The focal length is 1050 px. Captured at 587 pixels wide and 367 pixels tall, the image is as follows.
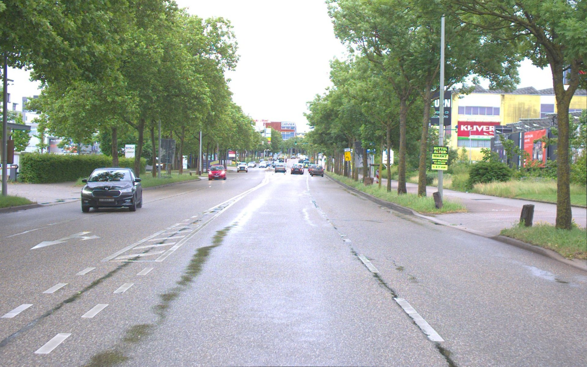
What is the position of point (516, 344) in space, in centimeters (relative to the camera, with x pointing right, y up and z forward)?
(200, -145, 929)

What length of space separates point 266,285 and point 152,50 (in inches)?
1890

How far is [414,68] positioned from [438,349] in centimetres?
3448

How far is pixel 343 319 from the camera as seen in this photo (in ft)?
34.6

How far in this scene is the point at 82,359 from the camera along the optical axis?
8.17 m

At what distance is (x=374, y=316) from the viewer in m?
10.7

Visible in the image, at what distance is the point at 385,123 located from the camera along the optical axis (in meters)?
64.3

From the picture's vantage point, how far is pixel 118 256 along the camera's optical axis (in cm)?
1707

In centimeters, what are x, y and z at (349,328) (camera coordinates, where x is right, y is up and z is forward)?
(56, -141, 997)

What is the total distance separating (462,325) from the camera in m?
10.3

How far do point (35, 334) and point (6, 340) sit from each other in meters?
0.26

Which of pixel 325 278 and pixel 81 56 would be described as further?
pixel 81 56

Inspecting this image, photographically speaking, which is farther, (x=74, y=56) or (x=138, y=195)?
(x=138, y=195)

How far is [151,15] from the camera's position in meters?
34.8

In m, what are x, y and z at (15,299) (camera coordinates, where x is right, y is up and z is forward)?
(-3.05, -1.32, 11.57)

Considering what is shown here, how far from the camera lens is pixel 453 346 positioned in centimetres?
907

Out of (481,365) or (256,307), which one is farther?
(256,307)

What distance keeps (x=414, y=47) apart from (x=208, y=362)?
115 ft

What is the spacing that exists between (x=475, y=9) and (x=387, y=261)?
20.1 ft

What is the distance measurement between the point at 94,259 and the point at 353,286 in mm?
4965

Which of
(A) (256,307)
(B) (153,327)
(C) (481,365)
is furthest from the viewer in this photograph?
(A) (256,307)

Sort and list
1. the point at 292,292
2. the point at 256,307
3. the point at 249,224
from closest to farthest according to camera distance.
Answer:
the point at 256,307, the point at 292,292, the point at 249,224

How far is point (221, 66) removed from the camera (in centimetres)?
7208
